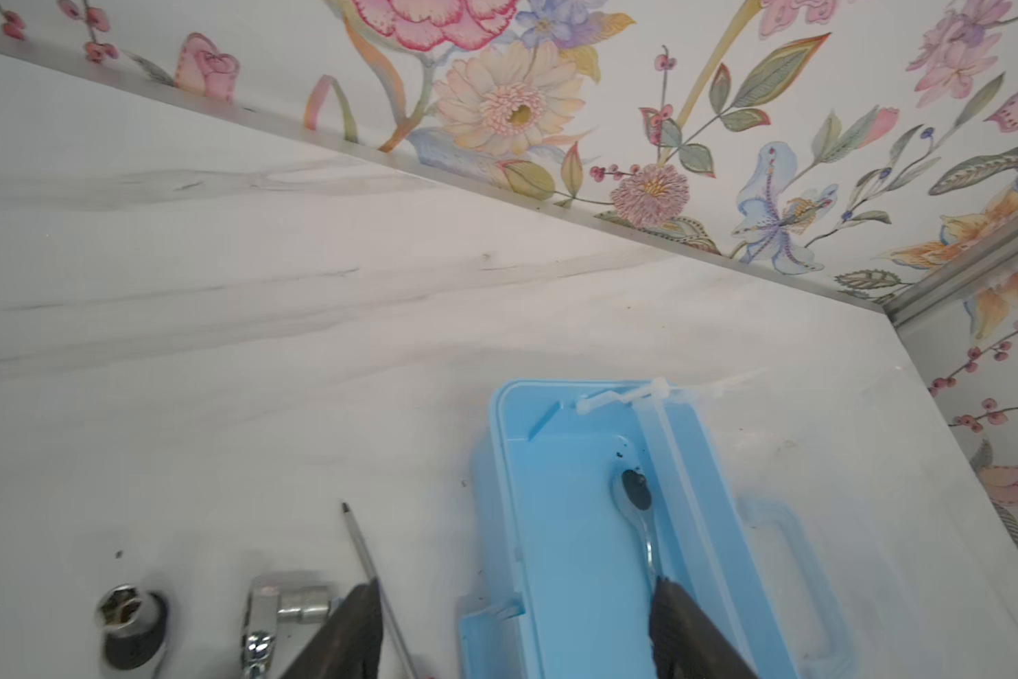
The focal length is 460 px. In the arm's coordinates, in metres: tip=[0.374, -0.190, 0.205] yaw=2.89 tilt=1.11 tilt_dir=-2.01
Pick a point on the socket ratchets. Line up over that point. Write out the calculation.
Socket ratchets: pixel (131, 633)
Where the gripper would land: (380, 667)
Offset right in the picture ≈ -0.109 m
Offset up in the picture ≈ 0.010 m
Picture right, in the arm's axes = (cos(yaw), sin(yaw)) = (cos(2.89), sin(2.89)) = (-0.969, 0.249)
Picture up, in the arm's axes = (-sin(yaw), cos(yaw)) = (-0.249, -0.969)
Move = offset right · picture right + offset up · picture up = -0.109 · (-0.969, 0.249) + 0.010 · (-0.249, -0.969) = (0.103, -0.037) m
New position = tip + move = (0.374, -0.190) + (0.103, -0.037) = (0.477, -0.227) m
Distance to move = √(0.103² + (-0.037)²) = 0.109 m
Lined up before moving (within 0.02 m)? 0.109 ≥ 0.02, so no
